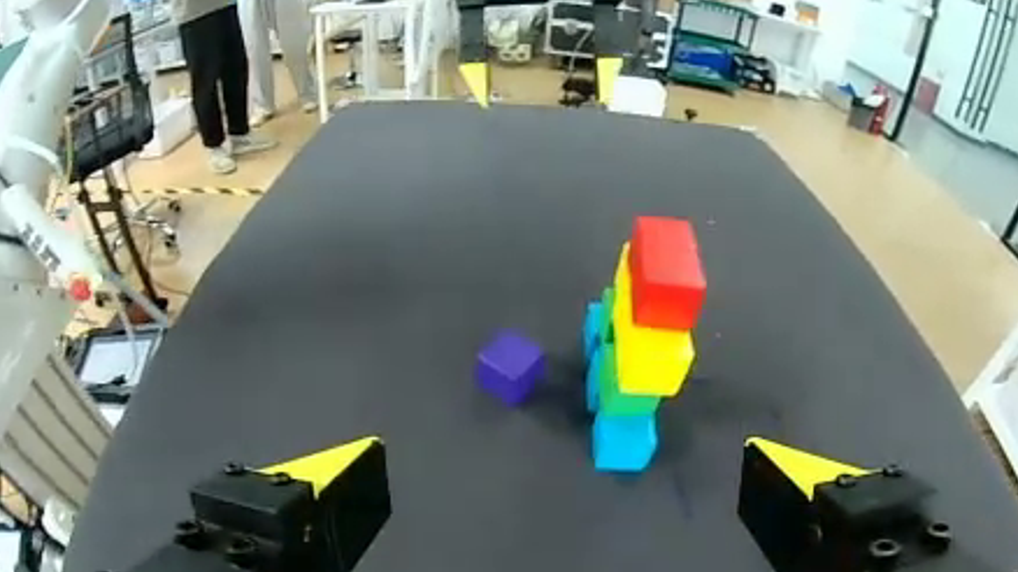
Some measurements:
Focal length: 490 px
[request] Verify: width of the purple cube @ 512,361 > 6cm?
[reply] No
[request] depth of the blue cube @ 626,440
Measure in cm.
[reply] Approx. 26.1cm
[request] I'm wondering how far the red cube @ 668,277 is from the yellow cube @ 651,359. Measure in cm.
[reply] Approx. 4.0cm
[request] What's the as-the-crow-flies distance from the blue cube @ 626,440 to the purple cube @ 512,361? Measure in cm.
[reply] Approx. 8.3cm
